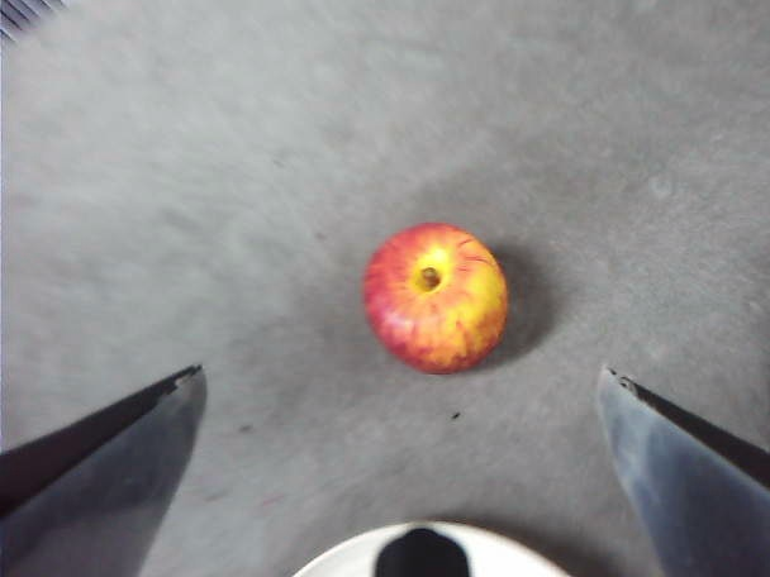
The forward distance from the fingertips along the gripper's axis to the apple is 12.0 centimeters.
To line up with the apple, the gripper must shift right.
